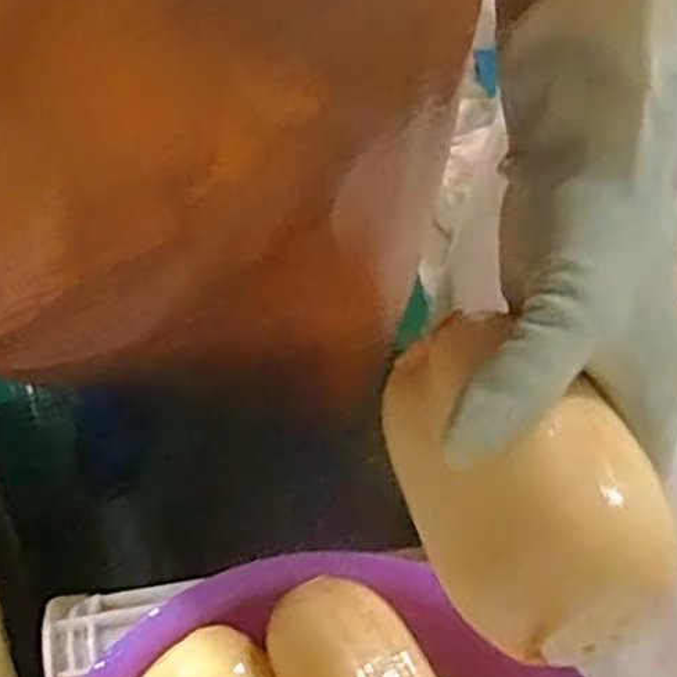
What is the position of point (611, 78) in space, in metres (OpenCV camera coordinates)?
(0.088, -0.084, 0.319)

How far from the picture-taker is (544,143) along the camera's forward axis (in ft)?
1.077

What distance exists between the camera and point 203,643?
19.91 inches

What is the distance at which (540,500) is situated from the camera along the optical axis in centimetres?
29.2

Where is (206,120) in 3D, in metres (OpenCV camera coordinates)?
(-0.032, -0.052, 0.227)

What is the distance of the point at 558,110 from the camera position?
1.071 ft

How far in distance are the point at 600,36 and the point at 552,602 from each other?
0.184m

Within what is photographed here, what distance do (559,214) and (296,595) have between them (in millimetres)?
270

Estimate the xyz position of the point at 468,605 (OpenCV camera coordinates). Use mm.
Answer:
(42, 89, 308)

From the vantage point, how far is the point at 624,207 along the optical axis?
31.0cm

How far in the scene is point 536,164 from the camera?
13.05 inches

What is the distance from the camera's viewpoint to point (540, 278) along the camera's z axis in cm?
31.0

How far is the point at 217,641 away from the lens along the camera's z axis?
1.653 feet

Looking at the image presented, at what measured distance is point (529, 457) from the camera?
300mm
